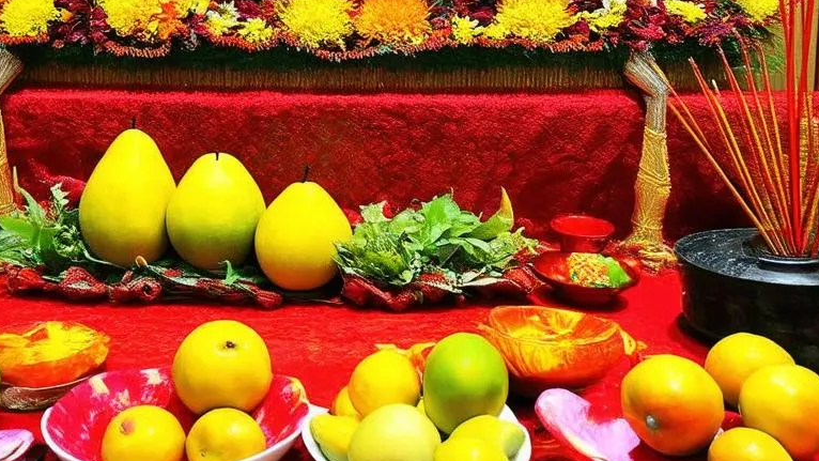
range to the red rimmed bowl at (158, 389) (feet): 4
